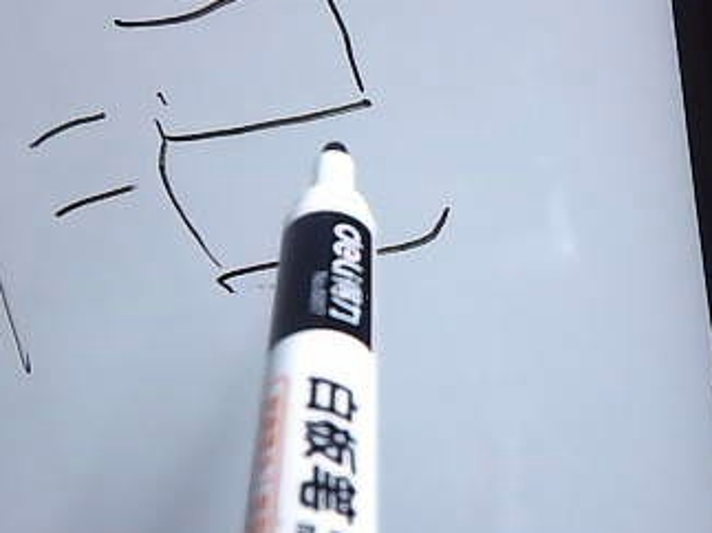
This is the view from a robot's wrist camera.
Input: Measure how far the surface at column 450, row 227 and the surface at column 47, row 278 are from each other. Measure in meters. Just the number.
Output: 0.163
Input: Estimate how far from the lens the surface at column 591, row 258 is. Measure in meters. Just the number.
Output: 0.383
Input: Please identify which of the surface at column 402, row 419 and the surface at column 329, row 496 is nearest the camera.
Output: surface at column 329, row 496
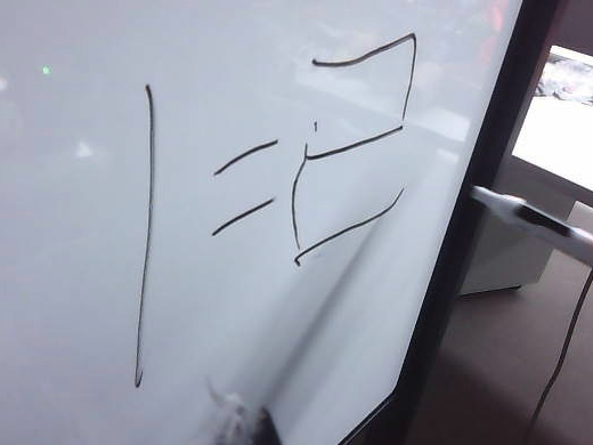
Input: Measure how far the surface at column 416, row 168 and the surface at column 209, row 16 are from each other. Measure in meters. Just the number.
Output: 0.194
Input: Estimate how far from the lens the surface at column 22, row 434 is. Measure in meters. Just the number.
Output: 0.182
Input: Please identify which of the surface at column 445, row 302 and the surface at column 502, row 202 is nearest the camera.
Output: surface at column 502, row 202
